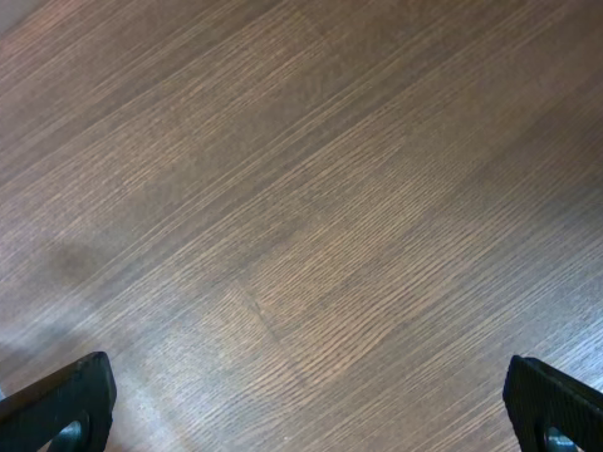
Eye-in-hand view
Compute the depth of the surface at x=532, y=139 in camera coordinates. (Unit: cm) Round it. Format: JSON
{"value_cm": 30}
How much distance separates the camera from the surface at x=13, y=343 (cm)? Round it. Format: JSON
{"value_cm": 32}
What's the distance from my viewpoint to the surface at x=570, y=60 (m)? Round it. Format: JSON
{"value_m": 0.30}
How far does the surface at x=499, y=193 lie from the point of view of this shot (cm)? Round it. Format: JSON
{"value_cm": 30}
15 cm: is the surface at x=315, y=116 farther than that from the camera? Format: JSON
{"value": true}
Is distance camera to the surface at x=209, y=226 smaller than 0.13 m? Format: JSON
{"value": false}
